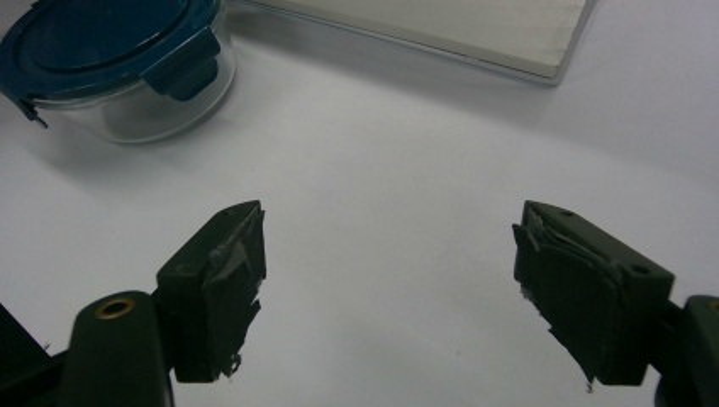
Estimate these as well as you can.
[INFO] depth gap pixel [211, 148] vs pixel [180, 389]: 0.082 metres.
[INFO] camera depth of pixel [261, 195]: 0.232 metres.
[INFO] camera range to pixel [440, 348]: 0.173 metres.
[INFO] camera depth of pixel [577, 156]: 0.217 metres.
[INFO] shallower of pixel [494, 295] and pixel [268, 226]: Pixel [494, 295].
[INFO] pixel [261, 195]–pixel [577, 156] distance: 0.192 metres.
